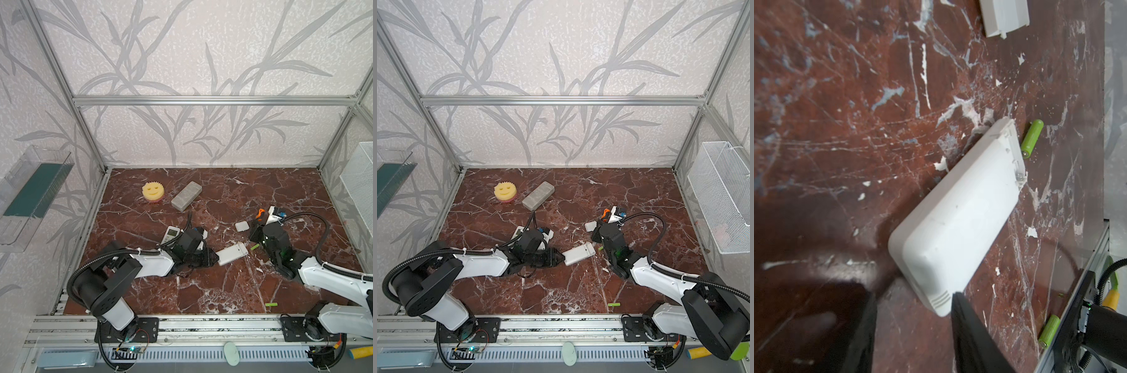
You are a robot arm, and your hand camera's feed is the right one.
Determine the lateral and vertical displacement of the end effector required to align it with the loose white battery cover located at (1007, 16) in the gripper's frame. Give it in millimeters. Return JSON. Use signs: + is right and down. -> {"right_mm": 73, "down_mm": -124}
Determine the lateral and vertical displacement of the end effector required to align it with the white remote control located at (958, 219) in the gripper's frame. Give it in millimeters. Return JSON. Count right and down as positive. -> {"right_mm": 25, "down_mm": -22}
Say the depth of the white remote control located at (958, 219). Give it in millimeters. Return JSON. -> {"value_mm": 112}
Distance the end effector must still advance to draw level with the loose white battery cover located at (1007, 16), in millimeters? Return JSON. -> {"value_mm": 130}
